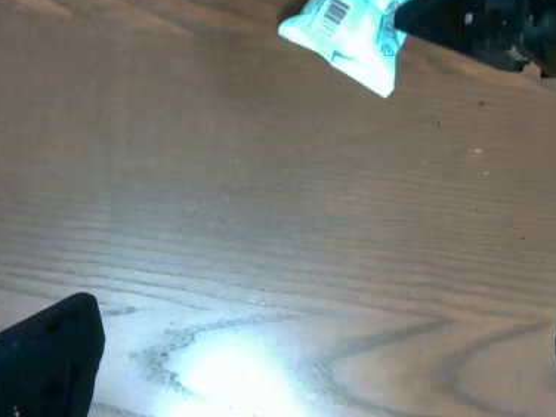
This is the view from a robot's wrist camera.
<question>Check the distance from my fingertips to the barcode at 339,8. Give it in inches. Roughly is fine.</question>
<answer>roughly 10 inches</answer>
